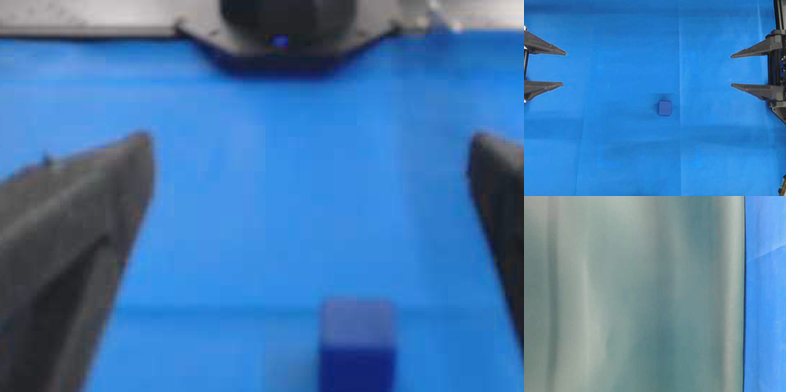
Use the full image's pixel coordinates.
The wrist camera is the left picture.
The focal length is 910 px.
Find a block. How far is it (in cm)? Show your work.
Pixel: (358, 346)
Endpoints: (318, 350), (393, 354)
Span in the image = sqrt((393 - 318)^2 + (354 - 350)^2) = 75 px
True span: about 3.8 cm
Distance from the camera = focal length * true span / span in the image = 910 * 3.8 / 75 = 46.1 cm
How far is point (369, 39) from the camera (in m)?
0.772
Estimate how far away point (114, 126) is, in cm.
69.8
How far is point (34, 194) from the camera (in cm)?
12.3
